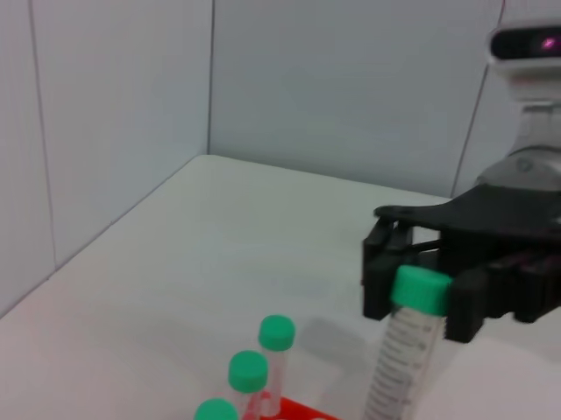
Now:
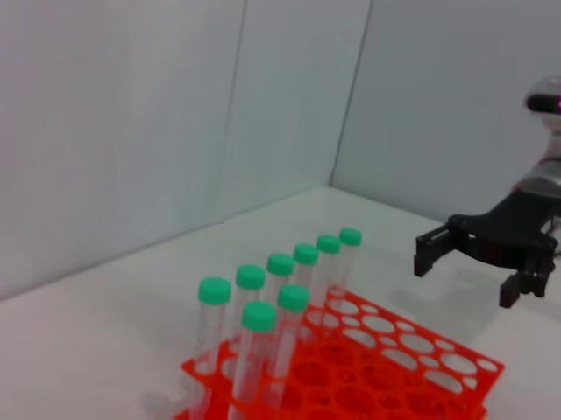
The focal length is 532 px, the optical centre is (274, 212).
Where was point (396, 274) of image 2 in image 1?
[320, 286]
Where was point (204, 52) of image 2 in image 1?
out of view
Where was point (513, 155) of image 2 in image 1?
[420, 90]
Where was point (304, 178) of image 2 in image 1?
[175, 155]
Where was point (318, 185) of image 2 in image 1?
[194, 155]
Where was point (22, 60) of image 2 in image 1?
out of view
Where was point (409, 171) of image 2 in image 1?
[302, 122]
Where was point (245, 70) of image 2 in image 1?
[53, 41]
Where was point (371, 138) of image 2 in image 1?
[249, 87]
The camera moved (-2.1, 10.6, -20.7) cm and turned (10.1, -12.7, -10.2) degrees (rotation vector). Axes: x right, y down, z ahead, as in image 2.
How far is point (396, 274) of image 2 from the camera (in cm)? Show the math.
In image 1: (320, 286)
Lens distortion: small
Without the rotation = (320, 286) rotated by (-10.1, 12.7, 10.2) degrees = (423, 409)
Parallax in y = 409 − 274 = 135 px
Pixels from centre = 409 − 212 = 197 px
Depth = (focal length × move down − pixels from centre × move ahead) ÷ parallax = (532 × 10.6 − 197 × (-20.7)) ÷ 135 = (5639.2 − (-4077.9)) ÷ 135 = 9717.1 ÷ 135 = 72.0 cm
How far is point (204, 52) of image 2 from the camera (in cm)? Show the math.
In image 1: out of view, so can't triangulate
Estimated depth ≈ 62.4 cm
